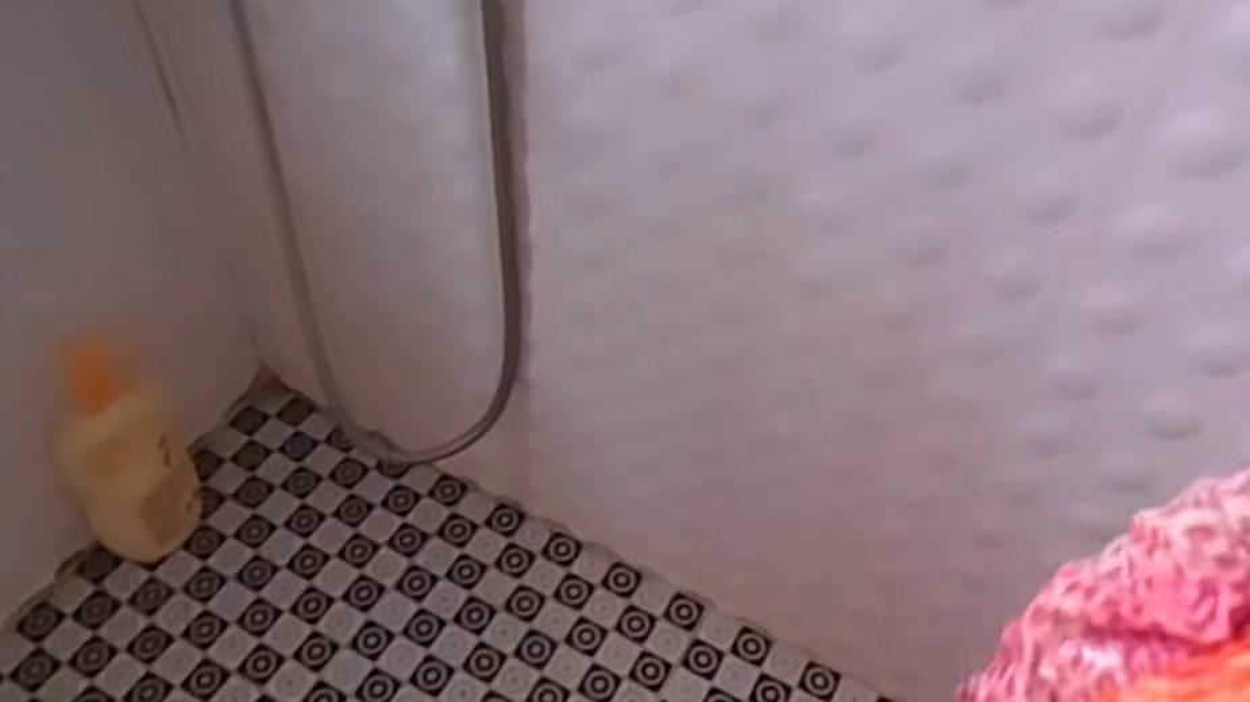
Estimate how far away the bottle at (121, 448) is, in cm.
91.0
